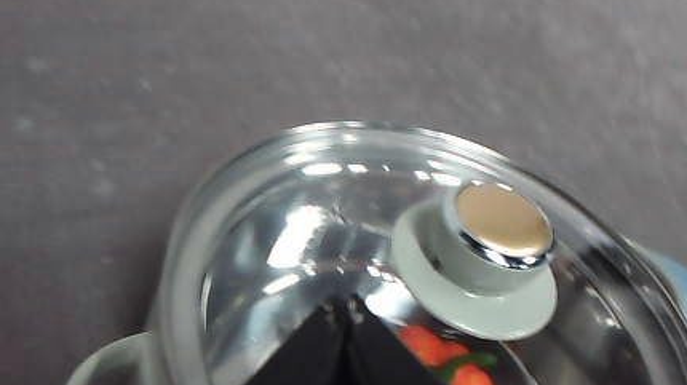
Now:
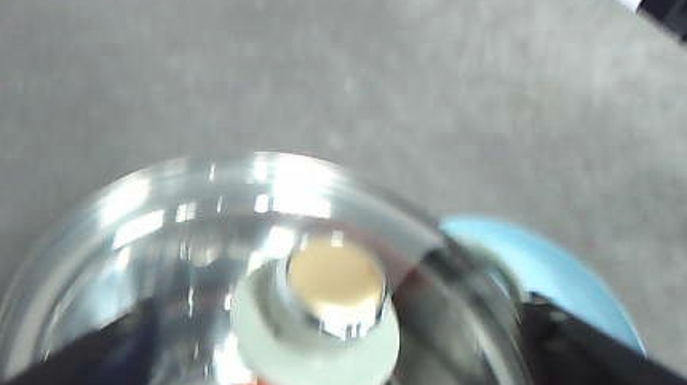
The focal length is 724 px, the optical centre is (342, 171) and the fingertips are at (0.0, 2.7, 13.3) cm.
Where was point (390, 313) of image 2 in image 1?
[549, 270]
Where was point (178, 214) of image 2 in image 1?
[348, 164]
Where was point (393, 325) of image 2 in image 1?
[550, 281]
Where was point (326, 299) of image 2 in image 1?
[492, 233]
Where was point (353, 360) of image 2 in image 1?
[508, 302]
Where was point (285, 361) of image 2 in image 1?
[442, 289]
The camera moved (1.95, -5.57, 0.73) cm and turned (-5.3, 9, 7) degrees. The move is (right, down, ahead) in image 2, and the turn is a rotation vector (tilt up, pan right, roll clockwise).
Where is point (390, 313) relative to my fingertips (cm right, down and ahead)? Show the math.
Same point in image 1: (549, 270)
Lens distortion: small
Corrected for the turn = (549, 270) rotated by (5.3, -9, -7) degrees = (436, 182)
Shift in y = 182 − 313 = -131 px
Pixels from centre = 182 − 171 = 11 px
Depth = (focal length × move down − pixels from centre × move ahead) / shift = (724 × (-5.57) − 11 × 0.73) / (-131) = (-4032.68 − 8.03) / (-131) = -4040.71 / (-131) = 30.8 cm
Right of the camera = (x − centre x) × depth / focal length = (390 − 342) × 30.8 / 724 = 2.0 cm
Down from the camera = (y − centre y) × depth / focal length = (313 − 171) × 30.8 / 724 = 6.0 cm
From the fingertips = (right, down, depth) − fingertips = (2.0, 6.0, 30.8) − (0.0, 2.7, 13.3) = (2.0, 3.3, 17.5) cm
Between the fingers? no
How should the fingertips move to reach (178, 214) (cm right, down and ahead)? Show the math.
Same point in image 1: (348, 164)
Lens distortion: small
Corrected for the turn = (348, 164) rotated by (5.3, -9, -7) degrees = (228, 103)
Shift in y = 103 − 214 = -111 px
Pixels from centre = 103 − 171 = -68 px
Depth = (focal length × move down − pixels from centre × move ahead) / shift = (724 × (-5.57) − (-68) × 0.73) / (-111) = (-4032.68 − (-49.64)) / (-111) = -3983.04 / (-111) = 35.9 cm
Right of the camera = (x − centre x) × depth / focal length = (178 − 342) × 35.9 / 724 = -8.1 cm
Down from the camera = (y − centre y) × depth / focal length = (214 − 171) × 35.9 / 724 = 2.1 cm
From the fingertips = (right, down, depth) − fingertips = (-8.1, 2.1, 35.9) − (0.0, 2.7, 13.3) = (-8.1, -0.6, 22.6) cm
Between the fingers? no
